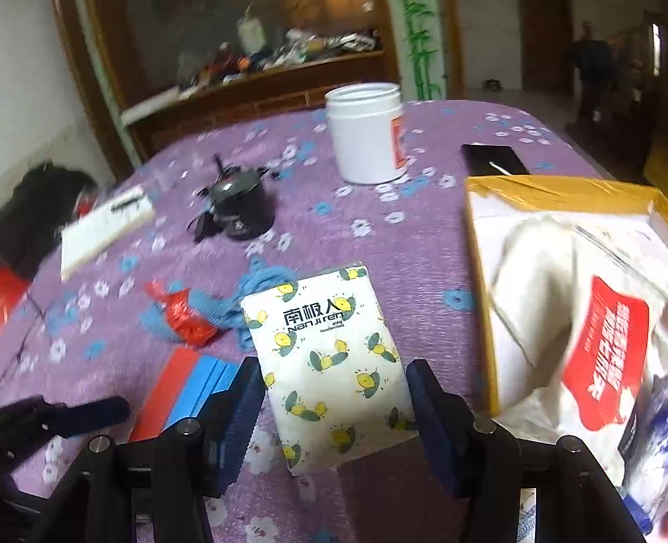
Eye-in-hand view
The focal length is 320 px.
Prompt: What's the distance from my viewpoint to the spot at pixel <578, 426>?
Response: The spot at pixel <578, 426> sits about 7.9 cm away.

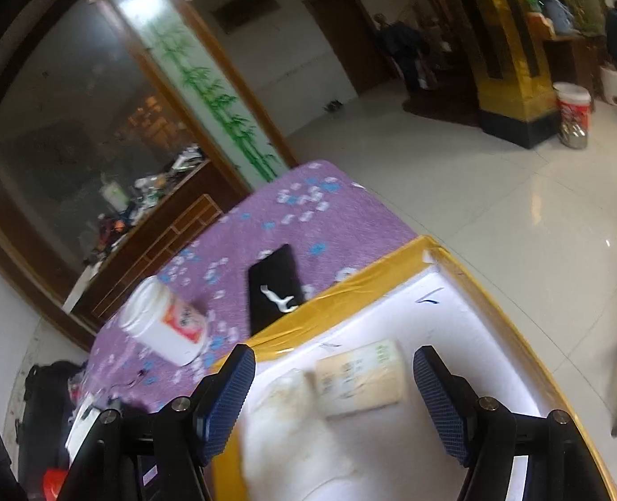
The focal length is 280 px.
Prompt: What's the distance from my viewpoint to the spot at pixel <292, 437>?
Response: The spot at pixel <292, 437> sits about 15.8 cm away.

